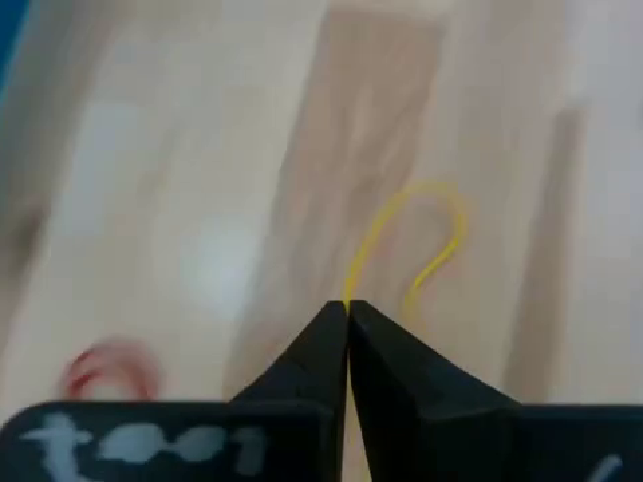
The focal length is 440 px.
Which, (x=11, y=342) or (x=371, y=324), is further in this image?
(x=11, y=342)

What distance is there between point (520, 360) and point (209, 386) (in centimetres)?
10.6

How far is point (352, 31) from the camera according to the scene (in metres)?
0.165

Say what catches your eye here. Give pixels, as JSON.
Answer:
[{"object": "thin yellow band", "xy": [417, 248]}]

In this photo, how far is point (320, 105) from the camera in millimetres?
163

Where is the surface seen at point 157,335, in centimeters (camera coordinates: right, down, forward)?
(-6.0, 3.5, 15.8)

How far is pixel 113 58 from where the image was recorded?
0.578 feet

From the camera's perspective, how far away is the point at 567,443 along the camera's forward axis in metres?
0.037

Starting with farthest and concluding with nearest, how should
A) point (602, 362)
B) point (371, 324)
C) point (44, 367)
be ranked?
1. point (44, 367)
2. point (602, 362)
3. point (371, 324)

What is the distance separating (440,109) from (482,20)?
0.037 m

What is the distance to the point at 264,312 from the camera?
15.4 centimetres

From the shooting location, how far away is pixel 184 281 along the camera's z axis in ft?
0.523

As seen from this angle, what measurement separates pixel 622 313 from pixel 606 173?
0.154ft

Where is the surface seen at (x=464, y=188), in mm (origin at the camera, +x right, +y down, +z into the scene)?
(50, -18, 153)

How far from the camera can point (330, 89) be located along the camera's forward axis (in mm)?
163

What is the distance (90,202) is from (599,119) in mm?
189

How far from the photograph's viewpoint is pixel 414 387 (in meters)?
0.064
